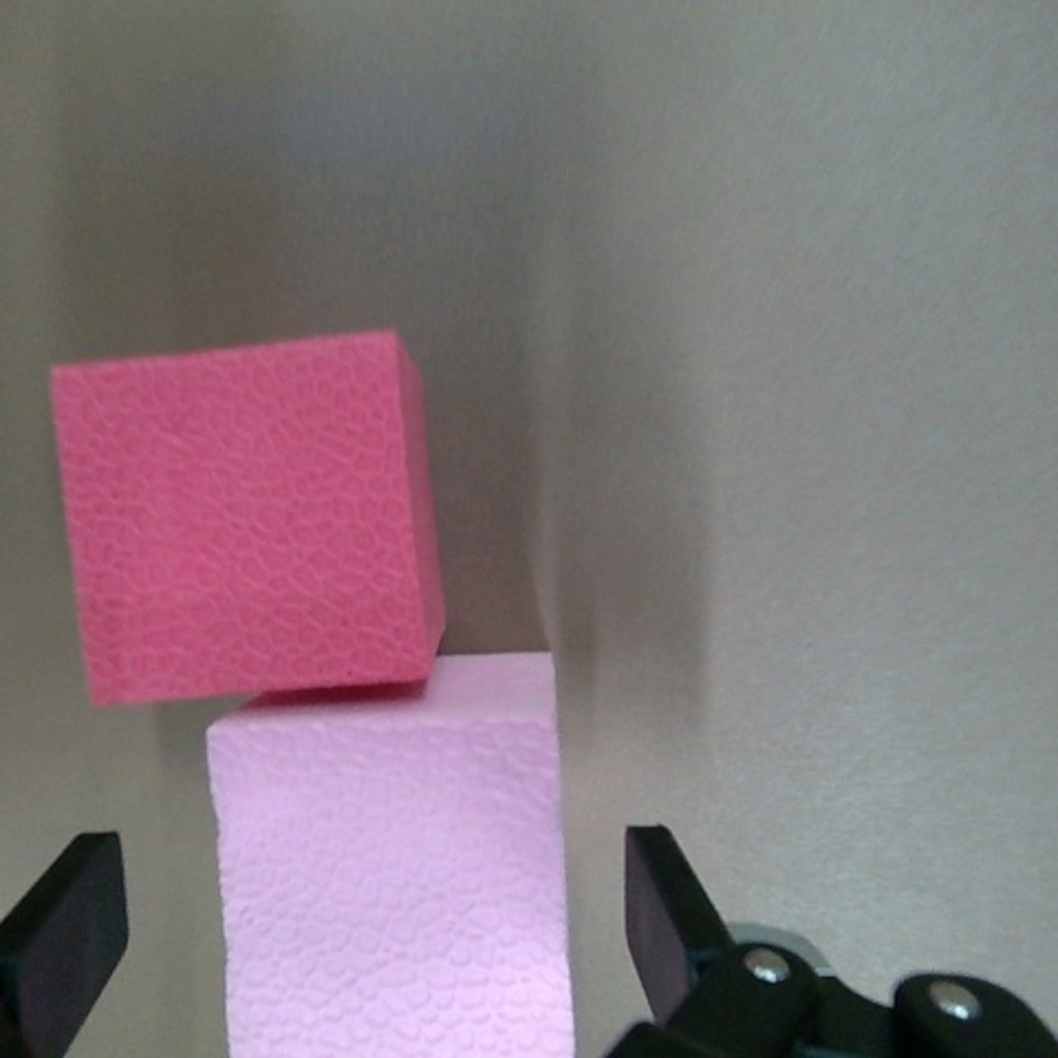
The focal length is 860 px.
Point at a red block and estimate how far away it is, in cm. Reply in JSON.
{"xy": [250, 514], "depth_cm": 14.6}
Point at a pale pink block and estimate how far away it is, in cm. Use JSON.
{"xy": [391, 884], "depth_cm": 14.0}
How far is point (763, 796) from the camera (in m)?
0.191
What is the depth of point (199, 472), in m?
0.147
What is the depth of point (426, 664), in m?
0.143
